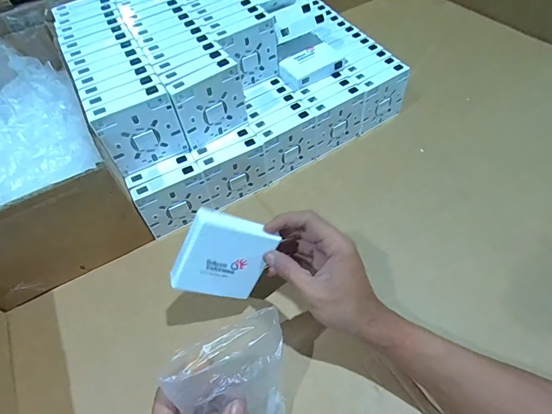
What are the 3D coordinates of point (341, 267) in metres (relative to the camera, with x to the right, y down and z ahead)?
(0.061, 0.056, 0.338)

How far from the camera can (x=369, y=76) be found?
0.53 meters

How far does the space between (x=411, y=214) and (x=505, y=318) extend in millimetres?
157

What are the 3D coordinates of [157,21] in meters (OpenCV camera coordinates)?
(-0.158, -0.248, 0.482)

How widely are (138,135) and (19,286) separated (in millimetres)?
223

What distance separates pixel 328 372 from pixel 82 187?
313mm

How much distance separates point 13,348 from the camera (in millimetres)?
411

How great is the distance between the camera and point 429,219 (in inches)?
18.43

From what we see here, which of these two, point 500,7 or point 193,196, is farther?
point 500,7

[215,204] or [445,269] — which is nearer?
[445,269]

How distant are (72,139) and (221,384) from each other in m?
0.34

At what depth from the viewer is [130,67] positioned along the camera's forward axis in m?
0.42

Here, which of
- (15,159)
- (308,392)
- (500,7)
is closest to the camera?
(308,392)

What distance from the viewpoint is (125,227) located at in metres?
0.43

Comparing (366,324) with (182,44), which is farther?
(182,44)

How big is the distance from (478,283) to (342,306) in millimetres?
196

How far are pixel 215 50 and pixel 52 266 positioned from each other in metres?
0.32

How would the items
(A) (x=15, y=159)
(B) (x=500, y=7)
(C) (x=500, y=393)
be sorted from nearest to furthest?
(C) (x=500, y=393) → (A) (x=15, y=159) → (B) (x=500, y=7)

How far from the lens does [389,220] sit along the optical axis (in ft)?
1.57

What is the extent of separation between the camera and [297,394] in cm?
36.6

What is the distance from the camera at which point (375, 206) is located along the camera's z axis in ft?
1.63

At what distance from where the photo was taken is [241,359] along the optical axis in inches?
12.29

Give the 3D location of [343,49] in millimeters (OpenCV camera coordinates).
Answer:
(109, -254, 580)
